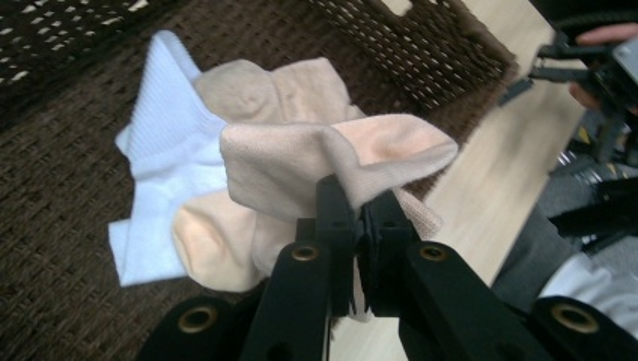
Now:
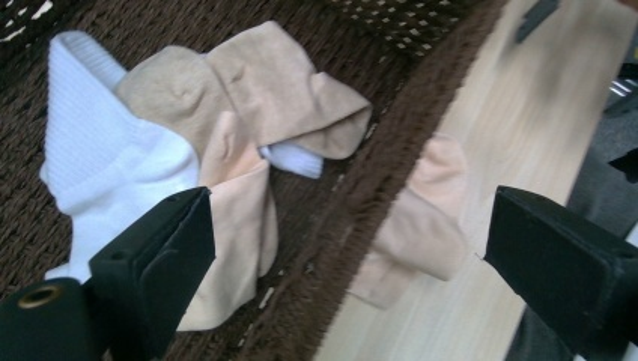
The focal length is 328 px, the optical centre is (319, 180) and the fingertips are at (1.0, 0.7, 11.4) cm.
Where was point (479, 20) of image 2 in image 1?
[483, 99]
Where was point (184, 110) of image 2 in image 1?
[247, 113]
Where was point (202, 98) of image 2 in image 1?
[263, 107]
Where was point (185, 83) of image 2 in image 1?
[253, 92]
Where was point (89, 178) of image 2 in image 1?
[161, 152]
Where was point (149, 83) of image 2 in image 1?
[224, 86]
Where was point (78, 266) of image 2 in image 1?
[138, 224]
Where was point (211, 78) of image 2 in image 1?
[272, 93]
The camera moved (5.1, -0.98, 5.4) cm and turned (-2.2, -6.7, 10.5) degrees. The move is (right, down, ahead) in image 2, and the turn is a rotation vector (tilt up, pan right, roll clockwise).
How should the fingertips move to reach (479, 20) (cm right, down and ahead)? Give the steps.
Match in image 1: (483, 99)
Lens distortion: small
With the camera's turn undone = (483, 99) rotated by (2.2, 6.7, -10.5) degrees = (516, 45)
Disparity in x = 516 - 479 = 37 px
Pixels from centre = 516 - 319 = 197 px
Depth = (focal length × move right - pixels from centre × move ahead) / disparity = (328 × 5.1 - 197 × 5.4) / 37 = (1672.8 - 1063.8) / 37 = 609 / 37 = 16.5 cm
Right of the camera ≈ 8.1 cm
Down from the camera ≈ -8.2 cm
From the fingertips = (right, down, depth) - fingertips = (8.1, -8.2, 16.5) - (1.0, 0.7, 11.4) = (7.1, -8.9, 5.1) cm
Between the fingers? no
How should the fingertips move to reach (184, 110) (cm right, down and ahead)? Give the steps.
Match in image 1: (247, 113)
Lens distortion: small
With the camera's turn undone = (247, 113) rotated by (2.2, 6.7, -10.5) degrees = (274, 112)
Disparity in x = 274 - 184 = 90 px
Pixels from centre = 274 - 319 = -45 px
Depth = (focal length × move right - pixels from centre × move ahead) / disparity = (328 × 5.1 - (-45) × 5.4) / 90 = (1672.8 - (-243)) / 90 = 1915.8 / 90 = 21.3 cm
Right of the camera = (x - centre x) × depth / focal length = (184 - 319) × 21.3 / 328 = -8.8 cm
Down from the camera = (y - centre y) × depth / focal length = (110 - 180) × 21.3 / 328 = -4.5 cm
From the fingertips = (right, down, depth) - fingertips = (-8.8, -4.5, 21.3) - (1.0, 0.7, 11.4) = (-9.8, -5.2, 9.9) cm
Between the fingers? no
